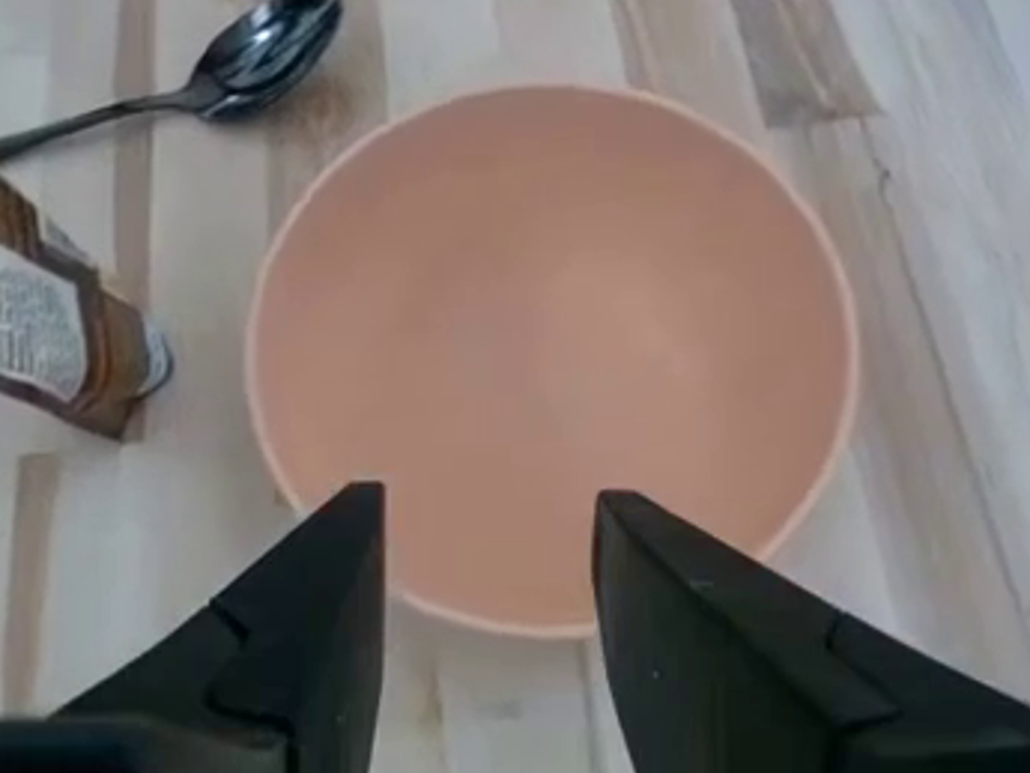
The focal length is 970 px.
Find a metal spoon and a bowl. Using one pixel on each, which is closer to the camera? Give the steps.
Metal spoon: pixel (195, 88), depth ≈ 36.2 cm
Bowl: pixel (553, 344), depth ≈ 30.2 cm
Compare the depths: 30.2 < 36.2
Answer: bowl
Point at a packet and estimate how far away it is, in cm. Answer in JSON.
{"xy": [1, 296], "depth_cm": 25.8}
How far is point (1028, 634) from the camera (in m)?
0.268
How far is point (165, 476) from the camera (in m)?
0.316
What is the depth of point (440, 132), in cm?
27.2
